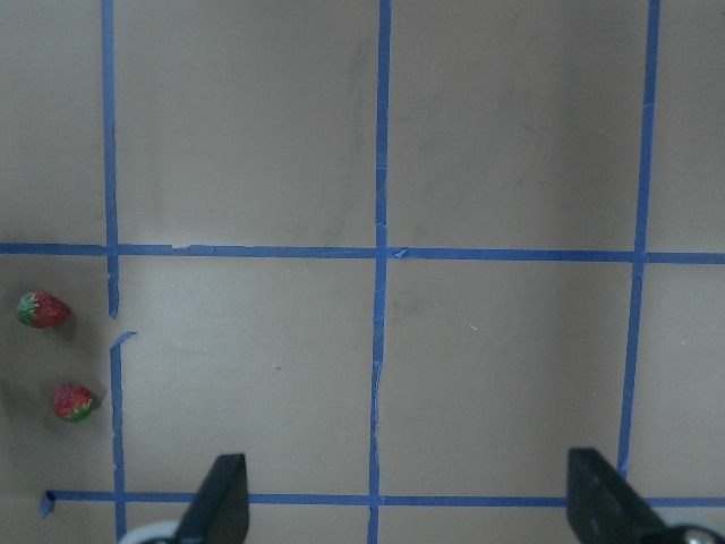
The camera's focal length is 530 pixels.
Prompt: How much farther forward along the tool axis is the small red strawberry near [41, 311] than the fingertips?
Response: 29.3 centimeters

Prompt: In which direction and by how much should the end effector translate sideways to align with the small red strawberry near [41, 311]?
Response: Left: 29.6 centimeters

